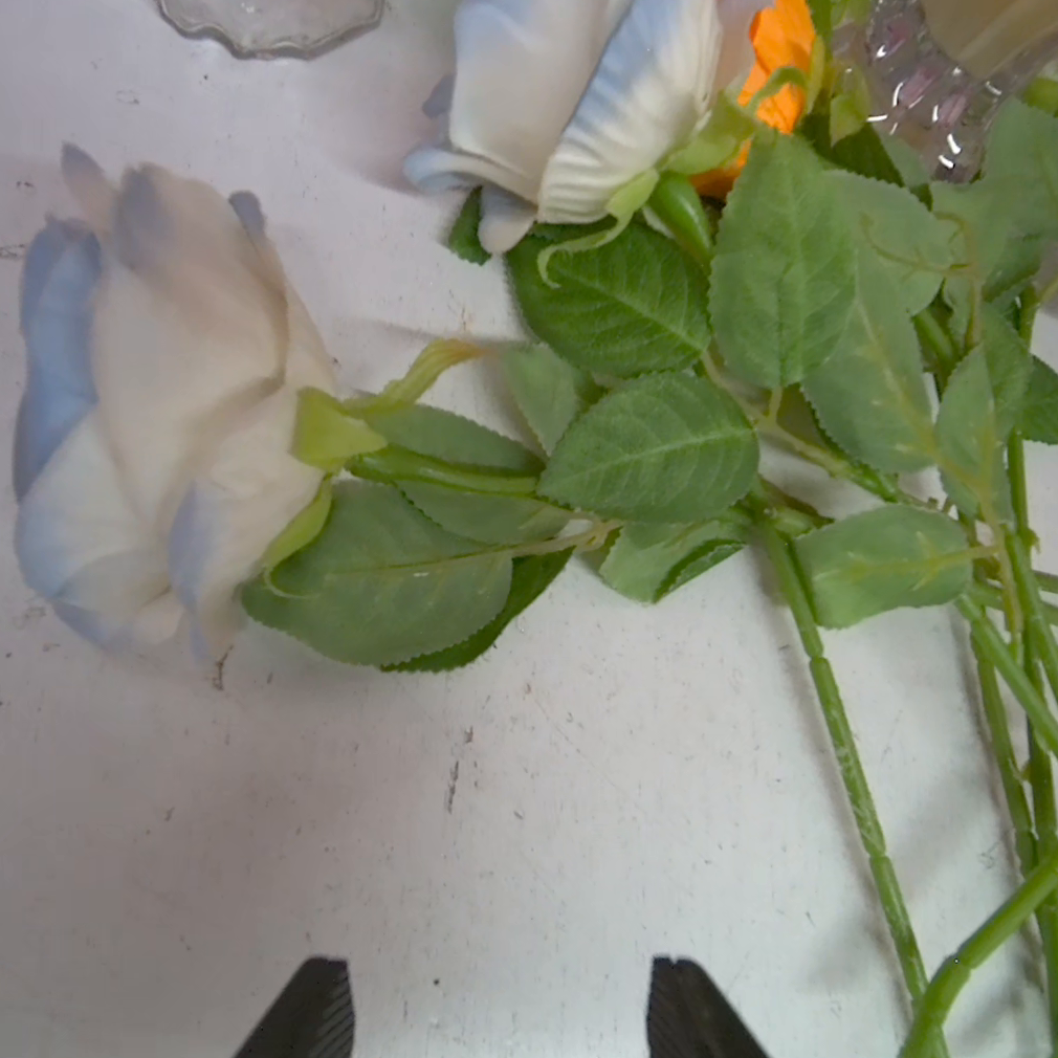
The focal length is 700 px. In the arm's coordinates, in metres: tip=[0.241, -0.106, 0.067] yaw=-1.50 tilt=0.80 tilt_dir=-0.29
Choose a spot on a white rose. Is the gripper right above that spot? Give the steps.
White rose: pixel (173, 344)
Where the gripper would land: (401, 934)
Offset right in the picture ≈ -0.048 m
Offset up in the picture ≈ 0.083 m
Picture right, in the arm's axes = (cos(yaw), sin(yaw)) = (cos(-1.50), sin(-1.50)) = (0.071, -0.997)
Picture up, in the arm's axes = (-sin(yaw), cos(yaw)) = (0.997, 0.071)
Move = offset right × picture right + offset up × picture up = -0.048 × (0.071, -0.997) + 0.083 × (0.997, 0.071) = (0.079, 0.054) m
Goal = tip + move = (0.241, -0.106) + (0.079, 0.054) = (0.320, -0.052) m
Length of the move = √(0.079² + 0.054²) = 0.096 m
Lined up (within 0.02 m)? 0.096 ≥ 0.02, so no
